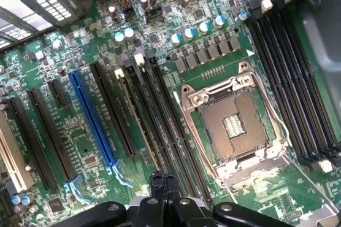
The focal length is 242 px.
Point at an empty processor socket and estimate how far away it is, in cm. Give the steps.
Location: (234, 124)
Edge pixels: (223, 97), (245, 155)
Size in the image = √((245 − 223)² + (155 − 97)²) = 62 px
True size ≈ 5.7 cm
Distance = focal length × true size ÷ size in the image = 242 × 5.7 ÷ 62 = 22.2 cm
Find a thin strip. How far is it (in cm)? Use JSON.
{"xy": [140, 118], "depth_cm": 22.0}
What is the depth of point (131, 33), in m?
0.210
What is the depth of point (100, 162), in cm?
22.6
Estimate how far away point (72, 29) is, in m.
0.219
